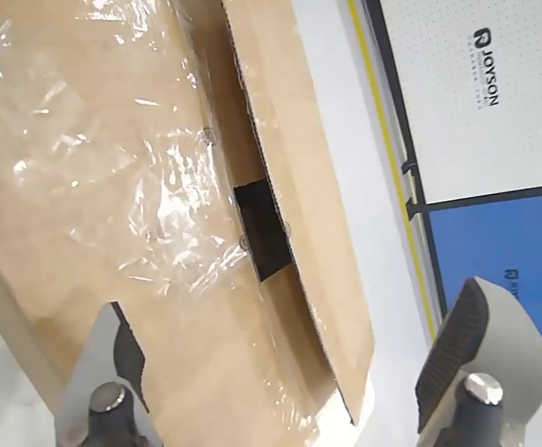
Report the depth value at the spot at [412, 117]. Measure in meters. No need to be exact. Just the number.

2.2

Estimate the true distance between the spot at [412, 117] and the spot at [399, 246]. Measure in meters. No need to be exact. Just the number.

0.9

Distance of the spot at [407, 333] relative to the spot at [451, 221], in meters? No need to be exact. Just the number.

0.9

What depth would a depth sensor at the camera report for the spot at [455, 230], in meters? No need to be exact. Just the number.

2.4

What's the straight distance from the spot at [382, 234] over to the spot at [528, 201], in meters? No need to be exact. Just the number.

1.0

Compute the depth of the spot at [382, 234] in camera coordinates. Measure in meters. No need to be exact. Just the number.

2.1

